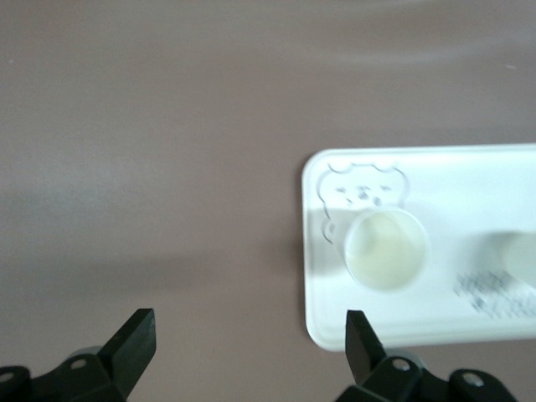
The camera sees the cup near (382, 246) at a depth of 14 inches.
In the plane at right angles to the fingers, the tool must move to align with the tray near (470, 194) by 9 inches to the right and 2 inches up.
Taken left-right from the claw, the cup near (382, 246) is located 5 inches to the right.
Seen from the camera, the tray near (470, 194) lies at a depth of 14 inches.
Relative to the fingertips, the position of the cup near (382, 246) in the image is higher.
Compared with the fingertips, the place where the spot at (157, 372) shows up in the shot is lower.
